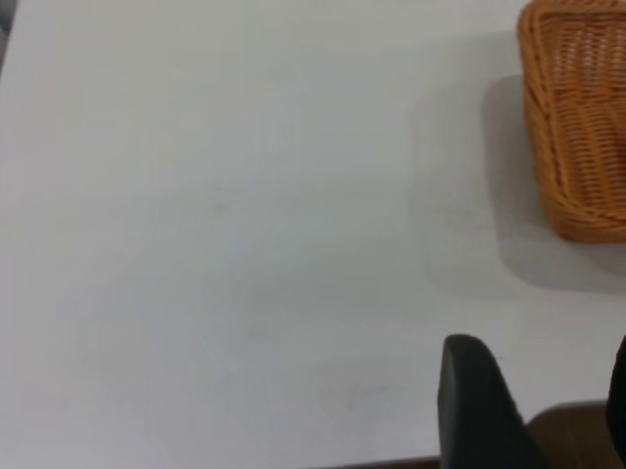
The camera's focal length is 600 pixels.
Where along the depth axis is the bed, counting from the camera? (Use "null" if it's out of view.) null
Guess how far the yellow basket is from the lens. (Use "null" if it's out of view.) approx. 491 millimeters
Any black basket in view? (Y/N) N
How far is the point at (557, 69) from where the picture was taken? approx. 488 millimeters
